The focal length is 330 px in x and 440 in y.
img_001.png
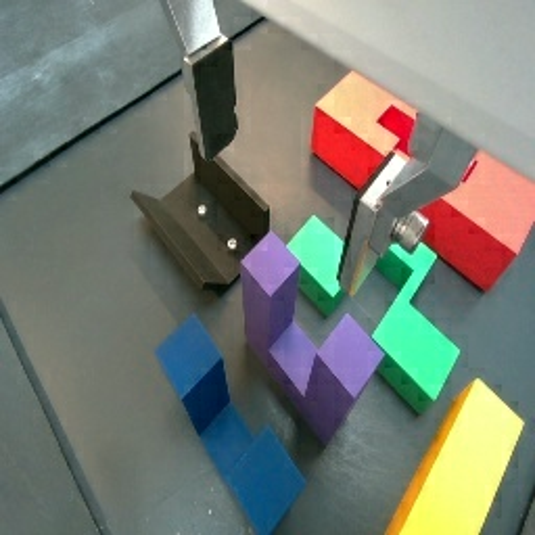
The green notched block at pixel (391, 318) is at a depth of twenty-nine centimetres.
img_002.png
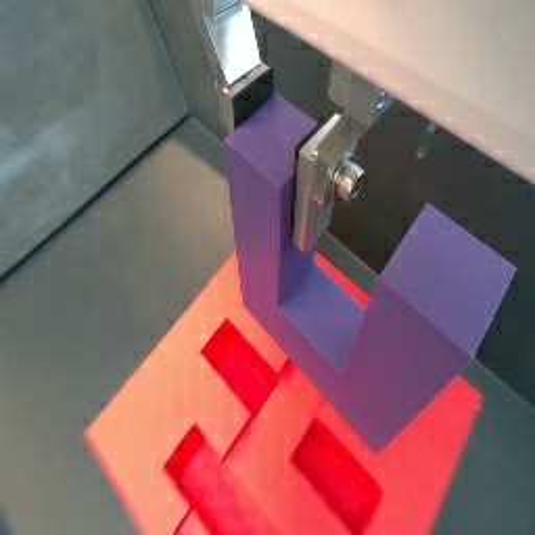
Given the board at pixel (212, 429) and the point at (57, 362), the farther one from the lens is the point at (57, 362).
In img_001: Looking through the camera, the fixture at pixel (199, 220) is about thirty-six centimetres away.
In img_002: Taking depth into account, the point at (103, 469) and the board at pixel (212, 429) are twelve centimetres apart.
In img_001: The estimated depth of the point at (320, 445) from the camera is twenty-seven centimetres.
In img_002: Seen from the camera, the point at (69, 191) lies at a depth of forty-two centimetres.
